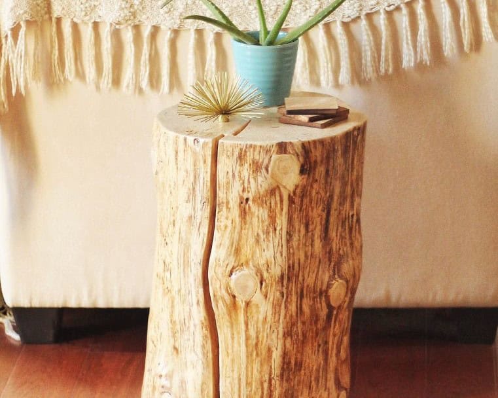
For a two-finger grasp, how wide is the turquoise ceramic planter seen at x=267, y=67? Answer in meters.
About 0.098m.
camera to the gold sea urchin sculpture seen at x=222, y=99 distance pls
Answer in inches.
Its depth is about 65.2in.
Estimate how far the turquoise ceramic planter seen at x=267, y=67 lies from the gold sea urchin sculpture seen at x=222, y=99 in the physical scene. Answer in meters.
Around 0.089m.
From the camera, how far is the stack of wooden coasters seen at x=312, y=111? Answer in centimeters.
Somewhere near 163.5cm.
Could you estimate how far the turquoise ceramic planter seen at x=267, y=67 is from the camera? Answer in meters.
1.683m from the camera.
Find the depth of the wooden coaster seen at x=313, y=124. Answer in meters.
1.612m or so.
